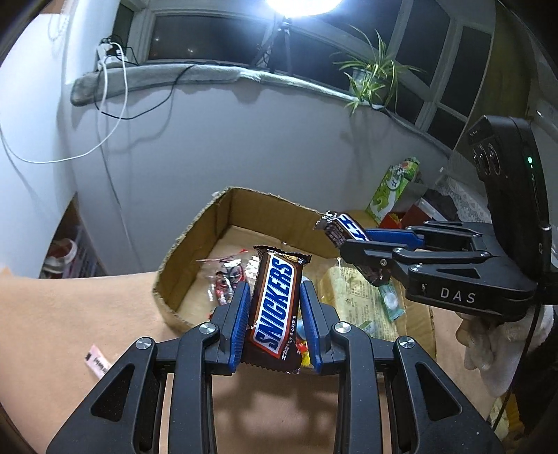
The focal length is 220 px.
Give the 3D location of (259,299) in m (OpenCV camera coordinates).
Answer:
(-0.009, 0.035, 0.109)

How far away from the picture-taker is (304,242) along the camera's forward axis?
27.9 cm

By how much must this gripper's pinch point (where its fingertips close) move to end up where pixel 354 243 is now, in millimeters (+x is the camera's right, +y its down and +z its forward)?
(58, -27, 19)

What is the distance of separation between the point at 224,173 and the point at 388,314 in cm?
53.0

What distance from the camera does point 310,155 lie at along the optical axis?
0.627m

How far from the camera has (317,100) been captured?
0.500 meters

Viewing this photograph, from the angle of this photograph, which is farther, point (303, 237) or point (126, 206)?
point (126, 206)

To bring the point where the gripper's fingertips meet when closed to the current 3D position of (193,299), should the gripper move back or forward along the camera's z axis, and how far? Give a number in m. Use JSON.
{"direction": "forward", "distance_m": 0.066}

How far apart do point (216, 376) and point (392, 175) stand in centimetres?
88.3

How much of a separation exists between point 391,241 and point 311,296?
10.9 cm

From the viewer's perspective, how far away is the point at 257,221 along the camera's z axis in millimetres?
274

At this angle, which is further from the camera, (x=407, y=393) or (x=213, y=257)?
(x=213, y=257)

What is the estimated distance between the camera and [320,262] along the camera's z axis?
27.8 cm

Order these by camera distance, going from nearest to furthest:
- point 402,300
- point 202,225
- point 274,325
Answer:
1. point 274,325
2. point 202,225
3. point 402,300

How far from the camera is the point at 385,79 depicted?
1.494 feet

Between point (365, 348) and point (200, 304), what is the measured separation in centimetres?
17.1

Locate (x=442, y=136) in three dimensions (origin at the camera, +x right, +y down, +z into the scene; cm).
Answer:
(162.9, -93.5, 146.1)

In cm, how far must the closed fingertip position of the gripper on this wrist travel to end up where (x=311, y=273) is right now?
13.9

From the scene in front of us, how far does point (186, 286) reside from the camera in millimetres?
198

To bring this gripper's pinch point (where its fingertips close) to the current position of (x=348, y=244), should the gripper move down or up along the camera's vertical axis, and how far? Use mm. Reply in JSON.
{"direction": "up", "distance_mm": 25}

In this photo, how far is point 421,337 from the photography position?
167 millimetres

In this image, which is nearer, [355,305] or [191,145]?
[355,305]

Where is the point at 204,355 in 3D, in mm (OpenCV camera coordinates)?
(-26, 44, 65)

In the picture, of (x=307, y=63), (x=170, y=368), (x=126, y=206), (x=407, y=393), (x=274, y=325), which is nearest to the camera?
(x=407, y=393)

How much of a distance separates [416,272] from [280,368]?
85mm

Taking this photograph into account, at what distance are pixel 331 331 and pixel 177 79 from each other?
0.531m

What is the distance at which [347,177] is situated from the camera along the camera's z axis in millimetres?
745
